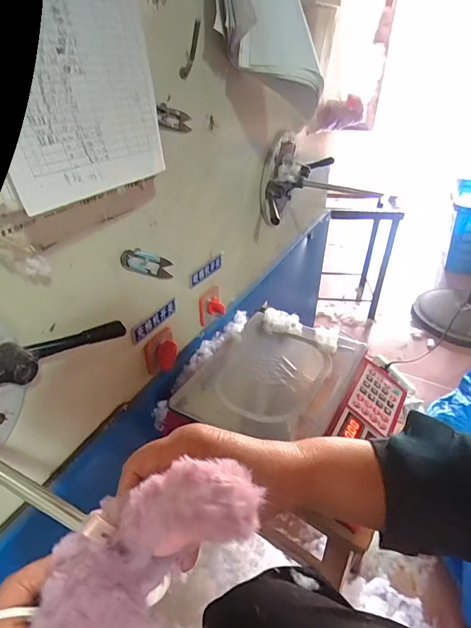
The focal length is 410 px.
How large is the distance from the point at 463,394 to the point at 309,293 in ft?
2.279

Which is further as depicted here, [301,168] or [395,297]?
[395,297]

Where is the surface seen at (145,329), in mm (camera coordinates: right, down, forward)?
(-132, 23, 601)

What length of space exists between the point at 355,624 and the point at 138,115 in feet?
1.748

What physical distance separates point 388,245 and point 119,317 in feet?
4.439

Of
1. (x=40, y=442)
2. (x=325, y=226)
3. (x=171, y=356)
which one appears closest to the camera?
(x=40, y=442)

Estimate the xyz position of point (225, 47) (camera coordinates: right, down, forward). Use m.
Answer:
(-0.013, -0.348, 0.537)

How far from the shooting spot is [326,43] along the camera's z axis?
2.759ft

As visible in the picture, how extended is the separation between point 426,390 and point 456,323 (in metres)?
0.425

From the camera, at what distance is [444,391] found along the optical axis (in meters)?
1.401

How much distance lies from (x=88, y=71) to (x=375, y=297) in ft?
5.147

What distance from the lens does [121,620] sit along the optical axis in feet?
0.645

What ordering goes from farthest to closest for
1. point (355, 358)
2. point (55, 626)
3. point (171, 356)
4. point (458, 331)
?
point (458, 331) > point (355, 358) > point (171, 356) > point (55, 626)

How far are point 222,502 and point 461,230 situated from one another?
6.811 ft

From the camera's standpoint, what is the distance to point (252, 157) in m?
0.743

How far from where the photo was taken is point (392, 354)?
1.560 meters

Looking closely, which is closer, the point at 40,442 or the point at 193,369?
the point at 40,442

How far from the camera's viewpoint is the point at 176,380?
67.8 centimetres

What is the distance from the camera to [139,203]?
0.515m

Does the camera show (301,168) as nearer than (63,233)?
No

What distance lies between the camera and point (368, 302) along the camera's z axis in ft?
5.757

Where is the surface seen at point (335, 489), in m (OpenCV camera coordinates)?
(0.065, 0.114, 0.268)

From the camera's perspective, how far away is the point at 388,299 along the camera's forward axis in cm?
213.8
